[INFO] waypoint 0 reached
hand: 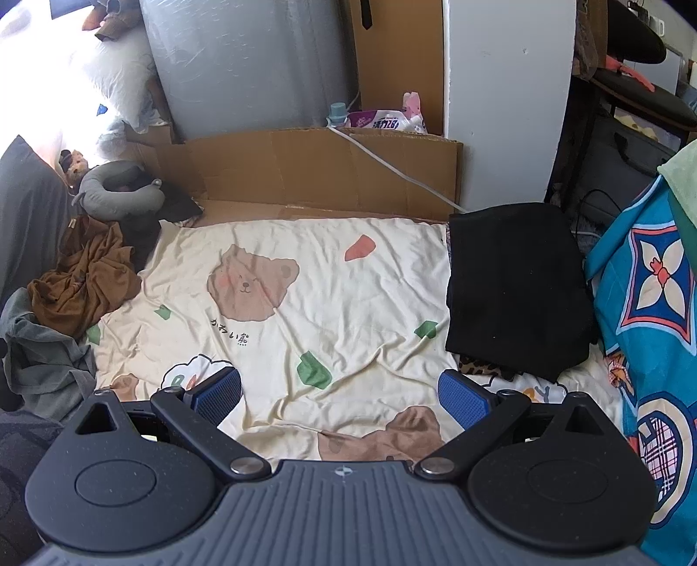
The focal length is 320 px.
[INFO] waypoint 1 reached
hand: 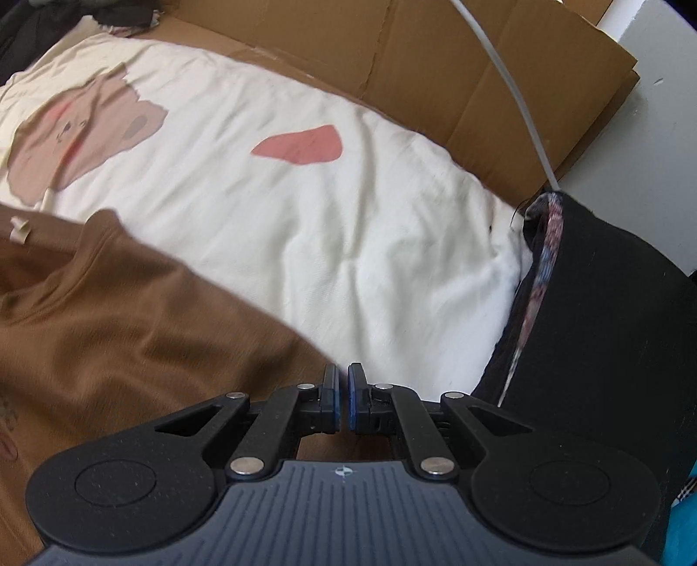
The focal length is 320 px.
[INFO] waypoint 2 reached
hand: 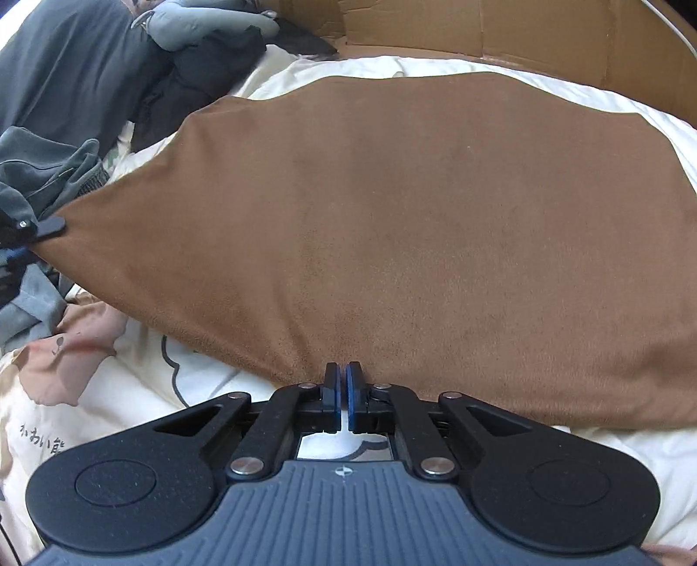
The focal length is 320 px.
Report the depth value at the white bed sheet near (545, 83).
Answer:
approximately 11.2 inches
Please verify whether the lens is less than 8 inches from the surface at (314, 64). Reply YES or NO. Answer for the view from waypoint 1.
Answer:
NO
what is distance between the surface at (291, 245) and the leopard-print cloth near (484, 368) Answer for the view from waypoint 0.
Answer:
approximately 18.8 inches
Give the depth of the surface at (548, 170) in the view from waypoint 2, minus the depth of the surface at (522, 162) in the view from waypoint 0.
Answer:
-13.9 inches
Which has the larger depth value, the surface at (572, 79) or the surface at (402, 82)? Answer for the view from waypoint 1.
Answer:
the surface at (402, 82)
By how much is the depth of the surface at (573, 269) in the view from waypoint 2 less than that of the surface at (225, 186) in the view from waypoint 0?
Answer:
29.0 inches
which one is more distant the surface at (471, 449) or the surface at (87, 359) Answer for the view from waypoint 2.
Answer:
the surface at (87, 359)
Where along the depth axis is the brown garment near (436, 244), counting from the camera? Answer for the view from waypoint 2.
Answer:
approximately 7.4 inches
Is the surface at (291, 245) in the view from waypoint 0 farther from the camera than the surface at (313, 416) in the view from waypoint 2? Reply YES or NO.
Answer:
YES
